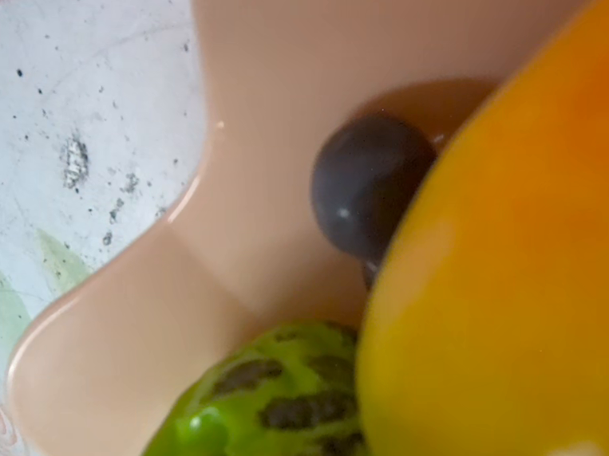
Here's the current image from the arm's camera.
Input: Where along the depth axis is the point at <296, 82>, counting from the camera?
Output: Close to 0.076 m.
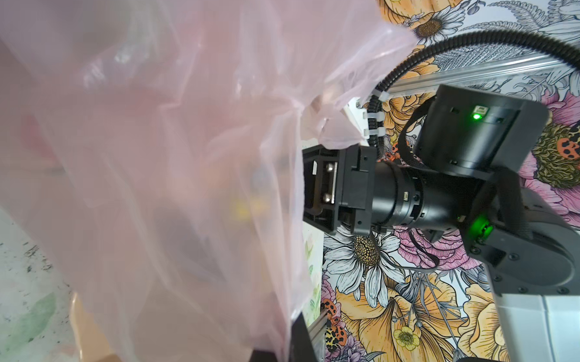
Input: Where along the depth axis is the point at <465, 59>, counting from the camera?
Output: Close to 0.645 m.
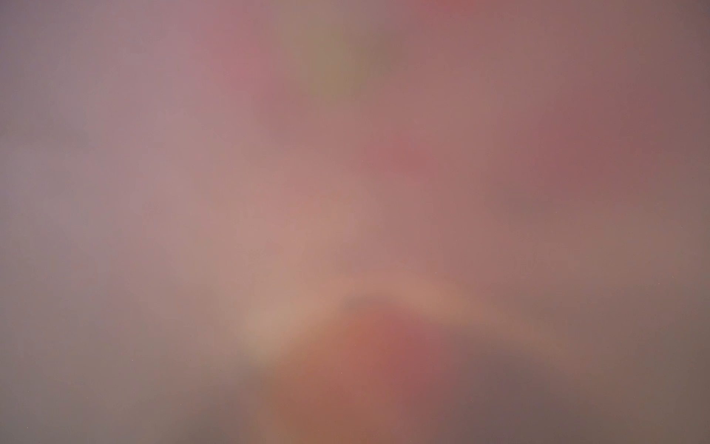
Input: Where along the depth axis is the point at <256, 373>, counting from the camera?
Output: Close to 0.047 m.
